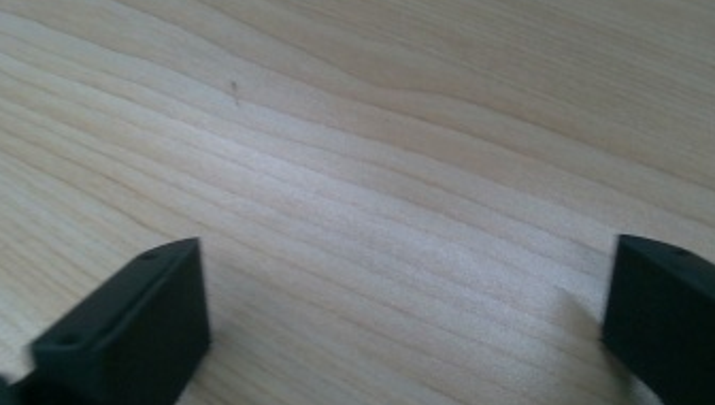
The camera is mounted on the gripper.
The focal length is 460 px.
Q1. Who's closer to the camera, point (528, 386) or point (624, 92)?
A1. point (528, 386)

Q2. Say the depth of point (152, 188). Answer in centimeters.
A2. roughly 11.8cm

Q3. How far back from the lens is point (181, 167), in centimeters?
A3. roughly 12.1cm

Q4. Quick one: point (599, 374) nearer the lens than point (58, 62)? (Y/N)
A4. Y

